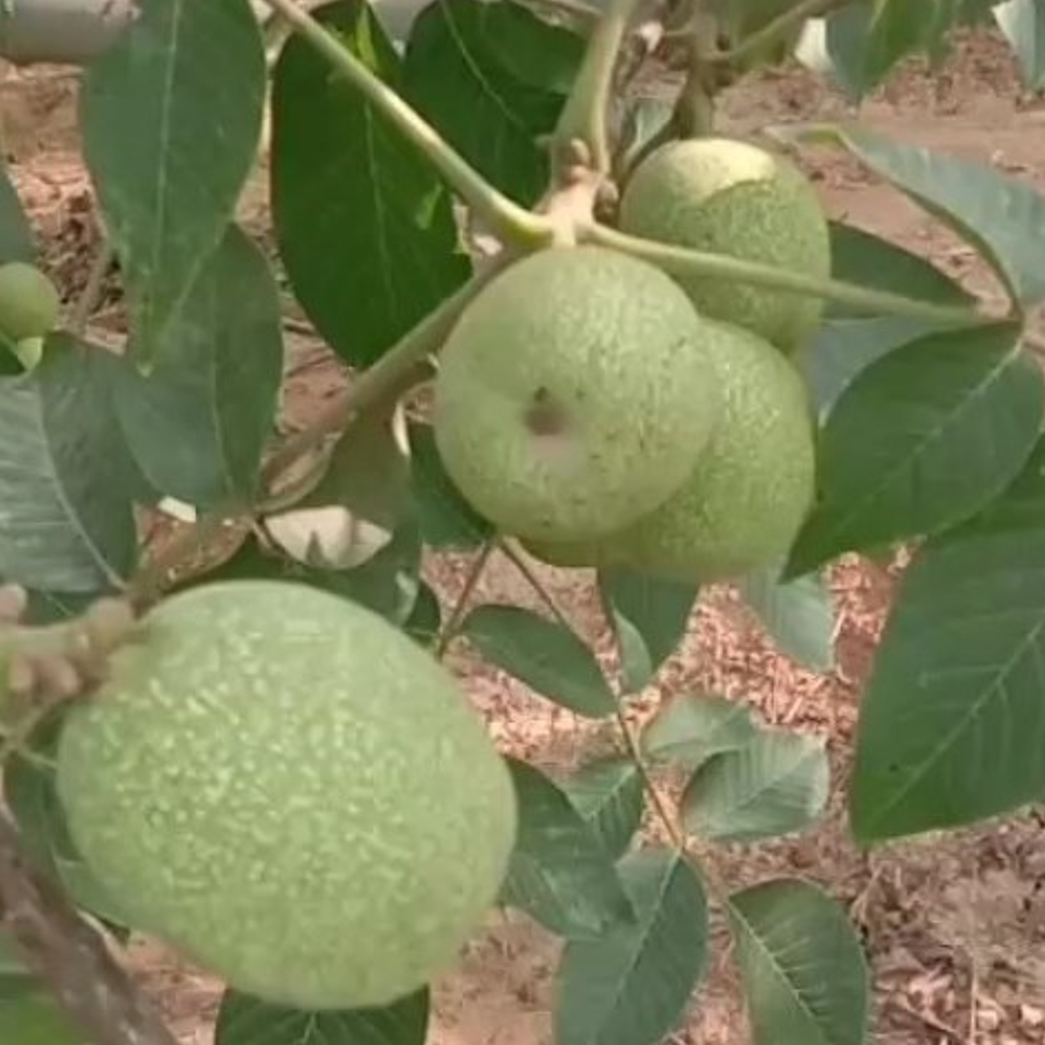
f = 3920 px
the green walnut with spots @ (x=290, y=797)_width (m) = 0.044
the shaded leaf @ (x=1041, y=625) observed depth (m) = 0.561
estimated 3D distance, the green walnut with spots @ (x=290, y=797) to the shaded leaf @ (x=1041, y=625) (m) = 0.154
distance camera to the green walnut with spots @ (x=290, y=797) (m) = 0.446
